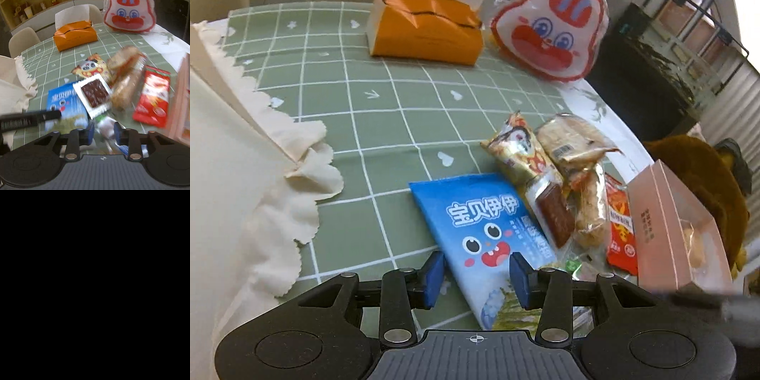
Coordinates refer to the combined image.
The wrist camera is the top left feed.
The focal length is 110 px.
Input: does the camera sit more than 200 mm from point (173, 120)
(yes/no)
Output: no
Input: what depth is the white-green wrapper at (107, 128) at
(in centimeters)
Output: 16.5 cm
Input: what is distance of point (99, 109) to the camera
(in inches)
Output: 7.6 in
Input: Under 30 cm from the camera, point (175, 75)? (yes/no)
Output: yes
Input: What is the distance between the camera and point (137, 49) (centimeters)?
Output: 23.1 cm
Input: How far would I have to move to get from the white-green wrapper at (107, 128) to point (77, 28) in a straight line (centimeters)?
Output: 35.0 cm
